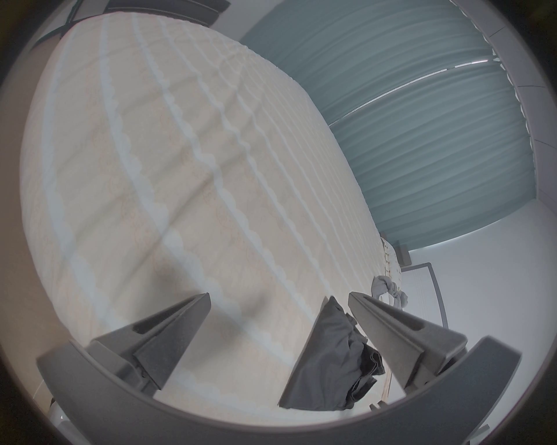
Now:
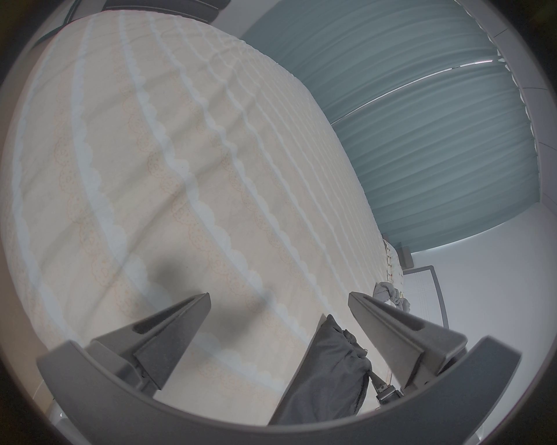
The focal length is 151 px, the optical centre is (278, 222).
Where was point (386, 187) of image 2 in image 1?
[383, 186]
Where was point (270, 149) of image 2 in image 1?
[276, 148]
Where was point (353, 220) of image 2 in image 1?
[351, 216]
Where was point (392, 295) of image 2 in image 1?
[390, 288]
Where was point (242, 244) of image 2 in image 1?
[258, 226]
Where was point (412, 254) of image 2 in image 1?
[409, 251]
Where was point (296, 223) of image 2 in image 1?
[300, 213]
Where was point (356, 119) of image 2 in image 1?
[353, 120]
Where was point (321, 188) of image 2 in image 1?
[320, 184]
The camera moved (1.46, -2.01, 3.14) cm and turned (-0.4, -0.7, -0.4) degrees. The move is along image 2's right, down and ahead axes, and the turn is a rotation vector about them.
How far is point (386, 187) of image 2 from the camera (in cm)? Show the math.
Match in image 1: (383, 186)
Lens distortion: too large to triangulate
Depth by eye ≈ 129.5 cm
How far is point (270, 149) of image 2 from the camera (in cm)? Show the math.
Match in image 1: (276, 148)
Lens distortion: too large to triangulate
Depth by eye ≈ 24.8 cm
